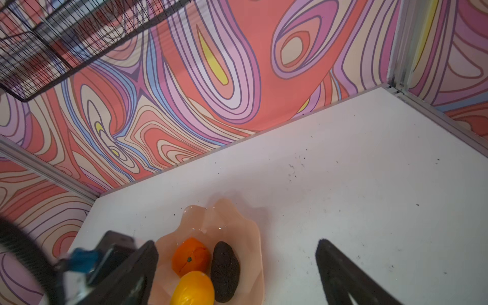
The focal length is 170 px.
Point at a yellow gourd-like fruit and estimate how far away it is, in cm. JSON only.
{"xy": [194, 292], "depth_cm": 19.5}
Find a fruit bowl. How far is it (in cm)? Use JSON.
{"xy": [216, 224], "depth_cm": 39.2}
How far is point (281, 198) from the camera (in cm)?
39.7
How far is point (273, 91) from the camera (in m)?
0.516
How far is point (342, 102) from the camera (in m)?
0.508
